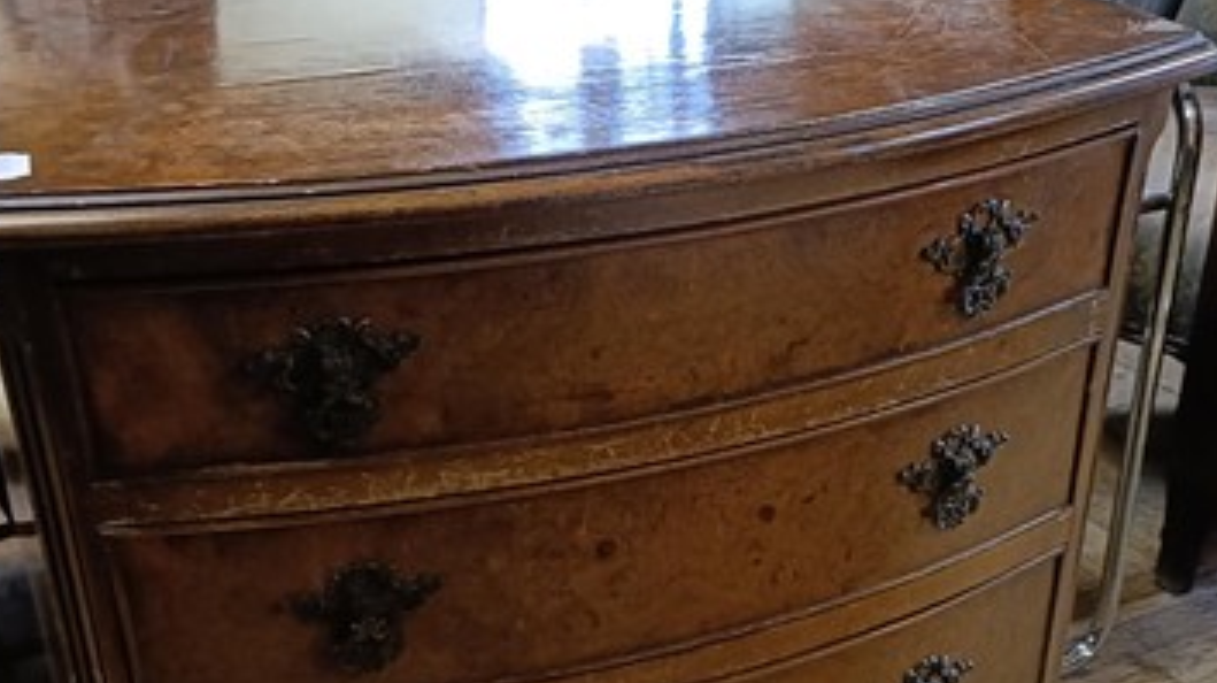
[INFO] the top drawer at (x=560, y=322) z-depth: 1.28 m
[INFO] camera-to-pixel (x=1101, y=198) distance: 1.43 m
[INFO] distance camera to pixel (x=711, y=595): 1.39 m
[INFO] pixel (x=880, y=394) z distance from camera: 1.38 m
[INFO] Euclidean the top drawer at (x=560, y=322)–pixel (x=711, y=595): 0.19 m
